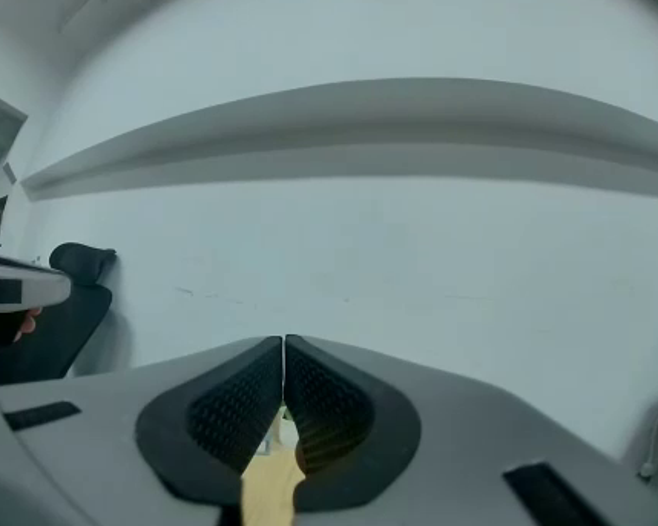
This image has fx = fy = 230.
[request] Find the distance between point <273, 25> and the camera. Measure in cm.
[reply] roughly 49 cm
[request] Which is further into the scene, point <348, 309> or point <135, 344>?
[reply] point <135, 344>
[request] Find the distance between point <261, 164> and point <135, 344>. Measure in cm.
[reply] roughly 74 cm
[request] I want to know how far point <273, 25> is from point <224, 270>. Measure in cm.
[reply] roughly 79 cm
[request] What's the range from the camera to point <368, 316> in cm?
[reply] roughly 53 cm
